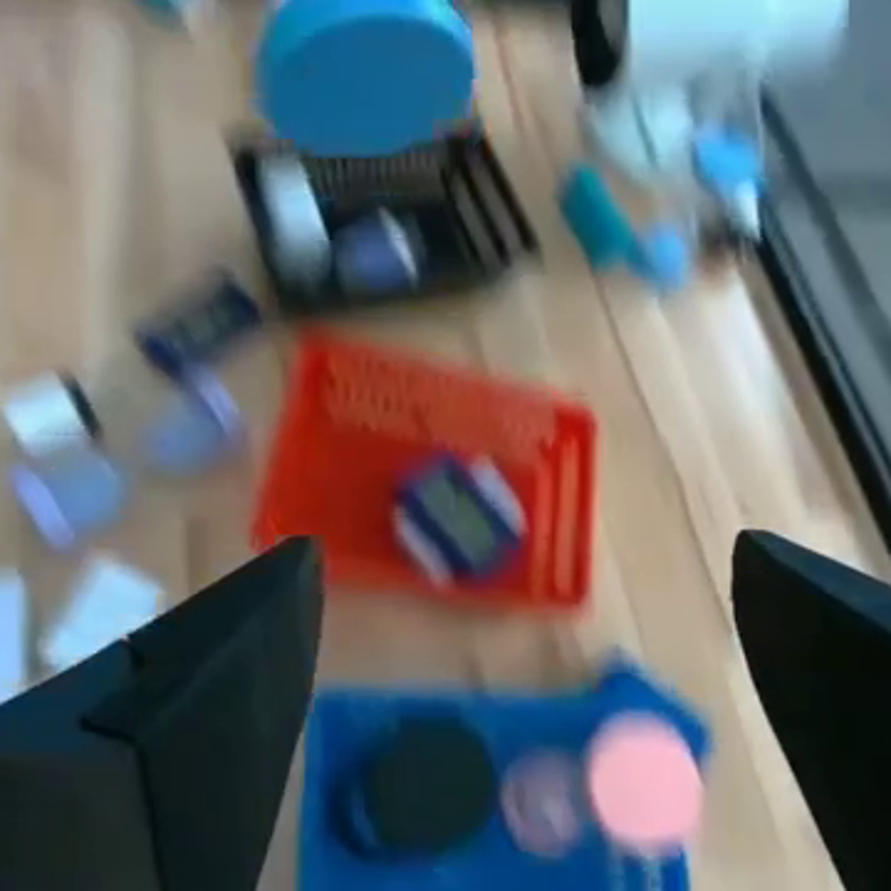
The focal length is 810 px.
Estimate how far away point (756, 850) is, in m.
0.39
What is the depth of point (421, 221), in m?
0.51
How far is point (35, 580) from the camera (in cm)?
35.9
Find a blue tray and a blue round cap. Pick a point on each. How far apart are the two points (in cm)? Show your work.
Blue tray: pixel (525, 721), depth ≈ 33.9 cm
Blue round cap: pixel (365, 60), depth ≈ 21.5 cm
Offset in the image plane ≈ 22.6 cm
Depth offset = 33.9 − 21.5 = 12.4 cm
Distance = √(offset in the image plane² + depth offset²) = √(22.6² + 12.4²) = 25.8 cm
